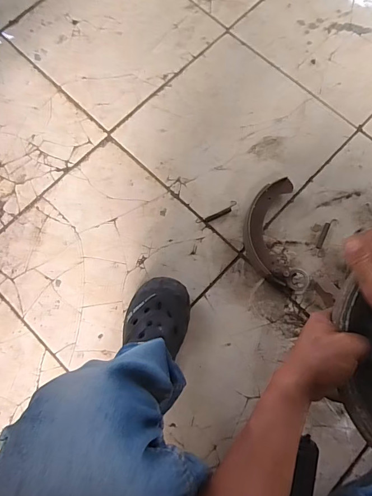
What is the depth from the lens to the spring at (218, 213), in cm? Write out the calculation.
Edge pixels: (198, 222), (236, 202)
Actual size across the line of sight ≈ 9.3 cm
Size in pixels = √((236 − 198)² + (222 − 202)²) = 43 px
Focal length ≈ 360 px
Depth = focal length × actual size ÷ size in pixels = 360 × 9.3 ÷ 43 = 77.9 cm
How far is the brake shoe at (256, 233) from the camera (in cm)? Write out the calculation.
Edge pixels: (283, 177), (278, 286)
Actual size across the line of sight ≈ 22.7 cm
Size in pixels = √((283 − 278)² + (286 − 177)²) = 109 px
Depth = focal length × actual size ÷ size in pixels = 360 × 22.7 ÷ 109 = 75.0 cm
